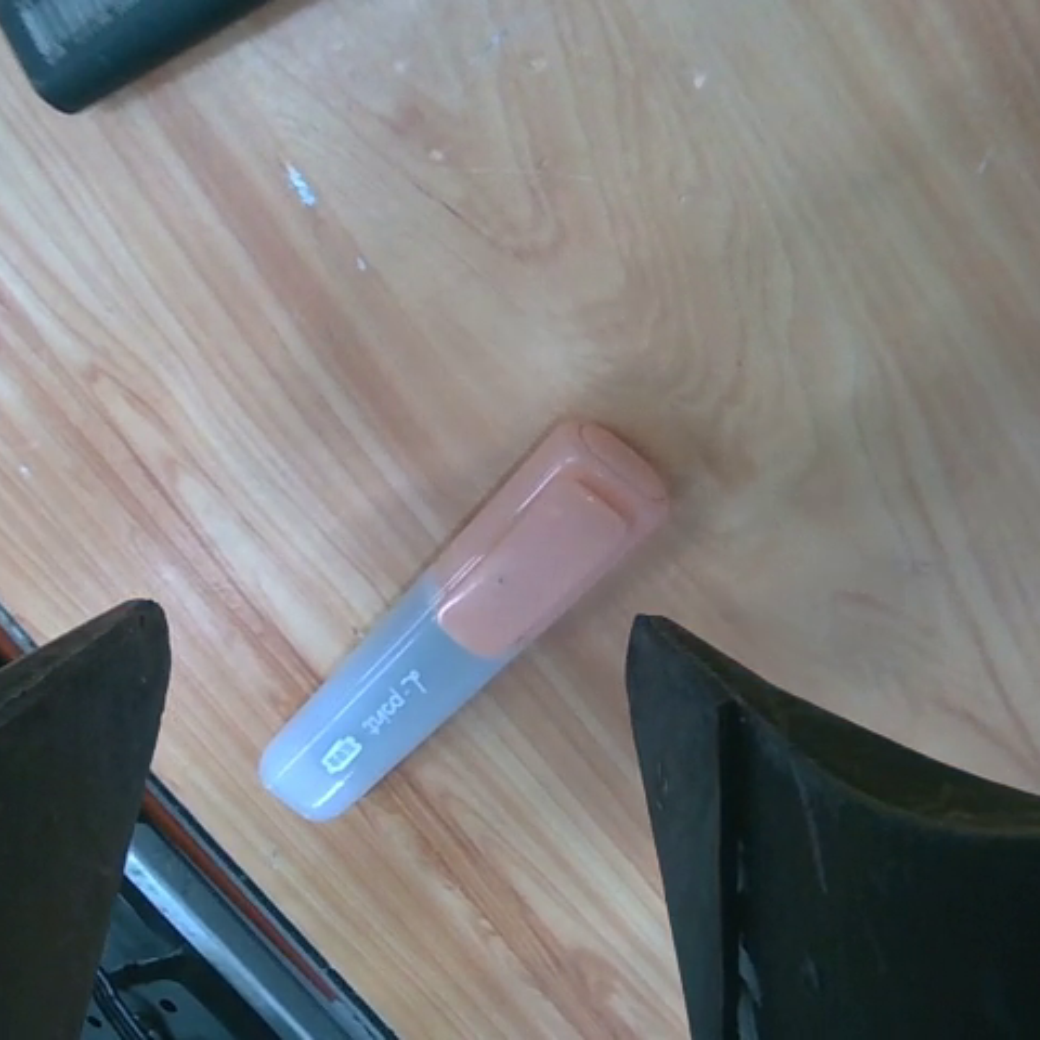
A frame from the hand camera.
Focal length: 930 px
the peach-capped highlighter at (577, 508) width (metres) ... 0.023
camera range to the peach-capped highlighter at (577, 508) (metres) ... 0.151
